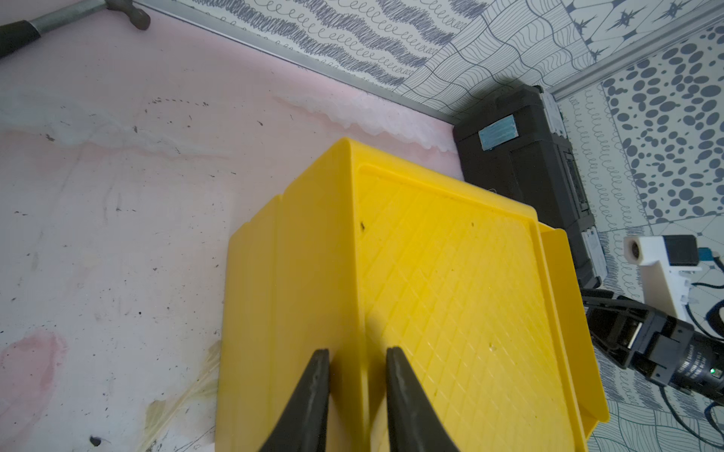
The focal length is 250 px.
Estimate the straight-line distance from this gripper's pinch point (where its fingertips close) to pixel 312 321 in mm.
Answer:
23

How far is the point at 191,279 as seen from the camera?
0.243 m

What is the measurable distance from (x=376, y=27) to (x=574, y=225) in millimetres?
465

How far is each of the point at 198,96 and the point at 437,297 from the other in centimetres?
32.1

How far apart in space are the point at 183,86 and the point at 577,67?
746 millimetres

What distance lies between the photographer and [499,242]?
156 mm

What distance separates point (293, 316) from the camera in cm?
11.2

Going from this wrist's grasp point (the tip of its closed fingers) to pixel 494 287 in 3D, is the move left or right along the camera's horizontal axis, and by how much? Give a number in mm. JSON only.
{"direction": "right", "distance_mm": 77}

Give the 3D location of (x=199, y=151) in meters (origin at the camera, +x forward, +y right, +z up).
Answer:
(0.273, -0.171, 0.070)

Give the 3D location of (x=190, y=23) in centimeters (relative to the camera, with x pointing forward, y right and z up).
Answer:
(30.7, -20.4, 22.5)

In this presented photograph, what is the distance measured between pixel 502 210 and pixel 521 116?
0.457 meters

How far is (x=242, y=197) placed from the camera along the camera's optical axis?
0.940ft

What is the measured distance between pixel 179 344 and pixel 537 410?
0.897ft

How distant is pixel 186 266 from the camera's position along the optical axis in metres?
0.243

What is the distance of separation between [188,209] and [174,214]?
13 millimetres

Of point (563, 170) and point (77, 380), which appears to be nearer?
point (77, 380)

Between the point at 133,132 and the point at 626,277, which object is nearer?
the point at 133,132

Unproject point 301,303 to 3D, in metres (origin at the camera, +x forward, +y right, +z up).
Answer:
(0.107, -0.024, -0.032)

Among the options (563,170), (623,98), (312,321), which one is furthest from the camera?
(623,98)

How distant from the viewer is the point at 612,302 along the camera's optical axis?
282mm

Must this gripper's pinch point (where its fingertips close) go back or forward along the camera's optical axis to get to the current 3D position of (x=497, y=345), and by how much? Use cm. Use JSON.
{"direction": "forward", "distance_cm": 3.7}

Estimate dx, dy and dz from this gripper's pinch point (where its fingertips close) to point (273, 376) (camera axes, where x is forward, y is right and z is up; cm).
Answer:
(2.8, -4.2, -2.1)

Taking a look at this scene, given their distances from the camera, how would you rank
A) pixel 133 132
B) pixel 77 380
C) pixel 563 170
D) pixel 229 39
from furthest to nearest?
pixel 563 170, pixel 229 39, pixel 133 132, pixel 77 380

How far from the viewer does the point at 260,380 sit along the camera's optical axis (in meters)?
0.139

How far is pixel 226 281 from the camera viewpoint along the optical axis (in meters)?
0.257

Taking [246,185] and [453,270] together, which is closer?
[453,270]

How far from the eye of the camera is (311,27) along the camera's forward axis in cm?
36.6
